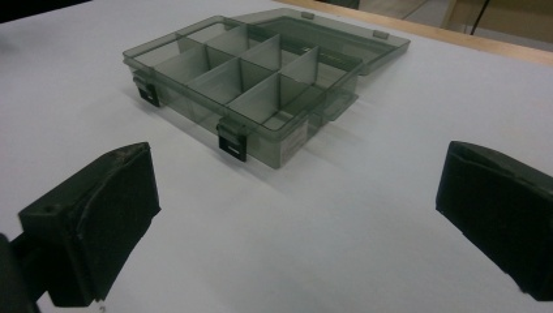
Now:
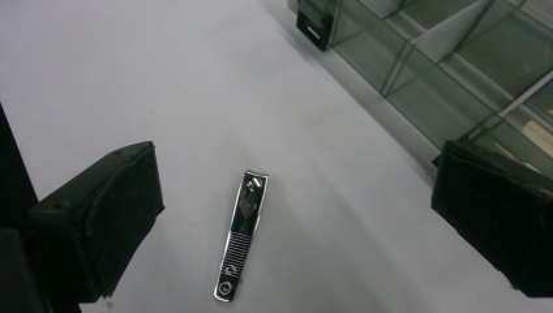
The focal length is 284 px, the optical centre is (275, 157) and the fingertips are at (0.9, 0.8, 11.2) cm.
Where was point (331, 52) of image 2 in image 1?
[165, 107]
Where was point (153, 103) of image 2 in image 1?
[36, 157]
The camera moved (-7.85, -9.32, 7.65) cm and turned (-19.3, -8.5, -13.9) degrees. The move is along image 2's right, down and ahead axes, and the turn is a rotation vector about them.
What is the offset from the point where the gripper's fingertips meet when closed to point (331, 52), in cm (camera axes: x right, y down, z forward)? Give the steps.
Match in image 1: (165, 107)
Lens distortion: small
Corrected for the turn = (165, 107) rotated by (19.3, 8.5, 13.9) degrees = (228, -20)
Shift in x = 228 - 331 = -103 px
Pixels from centre = 228 - 275 = -47 px
Depth = (focal length * move right - pixels from centre * move ahead) / shift = (284 * (-7.85) - (-47) * 7.65) / (-103) = (-2229.4 - (-359.55)) / (-103) = -1869.85 / (-103) = 18.2 cm
Right of the camera = (x - centre x) * depth / focal length = (331 - 275) * 18.2 / 284 = 3.6 cm
Down from the camera = (y - centre y) * depth / focal length = (52 - 157) * 18.2 / 284 = -6.7 cm
Offset = (right, down, depth) - fingertips = (3.6, -6.7, 18.2) - (0.9, 0.8, 11.2) = (2.7, -7.5, 7.0) cm
Between the fingers? no
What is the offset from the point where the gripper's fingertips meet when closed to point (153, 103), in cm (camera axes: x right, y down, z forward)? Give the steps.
Match in image 1: (36, 157)
Lens distortion: small
Corrected for the turn = (36, 157) rotated by (19.3, 8.5, 13.9) degrees = (101, 10)
Shift in y = 10 - 103 = -93 px
Pixels from centre = 10 - 157 = -147 px
Depth = (focal length * move down - pixels from centre * move ahead) / shift = (284 * (-9.32) - (-147) * 7.65) / (-93) = (-2646.88 - (-1124.55)) / (-93) = -1522.33 / (-93) = 16.4 cm
Right of the camera = (x - centre x) * depth / focal length = (153 - 275) * 16.4 / 284 = -7.0 cm
Down from the camera = (y - centre y) * depth / focal length = (103 - 157) * 16.4 / 284 = -3.1 cm
Offset = (right, down, depth) - fingertips = (-7.0, -3.1, 16.4) - (0.9, 0.8, 11.2) = (-7.9, -3.9, 5.2) cm
Between the fingers? no
